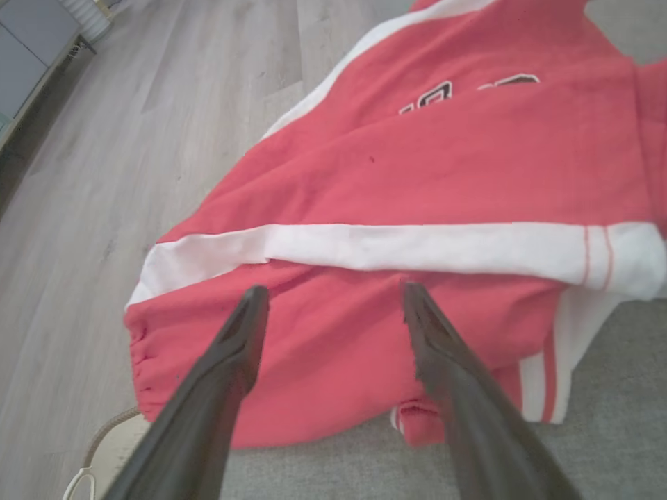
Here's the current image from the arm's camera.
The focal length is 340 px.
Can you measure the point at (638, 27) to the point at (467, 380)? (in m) It's about 0.250 m.
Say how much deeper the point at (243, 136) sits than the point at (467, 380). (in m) That's about 0.932 m.
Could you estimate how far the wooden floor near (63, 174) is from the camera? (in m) About 1.410 m.
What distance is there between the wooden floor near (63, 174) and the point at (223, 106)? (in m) Just about 0.829 m.
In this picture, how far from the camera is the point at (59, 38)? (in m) I'd estimate 1.993 m.
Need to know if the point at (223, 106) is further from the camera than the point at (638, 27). yes
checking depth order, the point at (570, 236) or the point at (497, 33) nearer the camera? Going with the point at (570, 236).
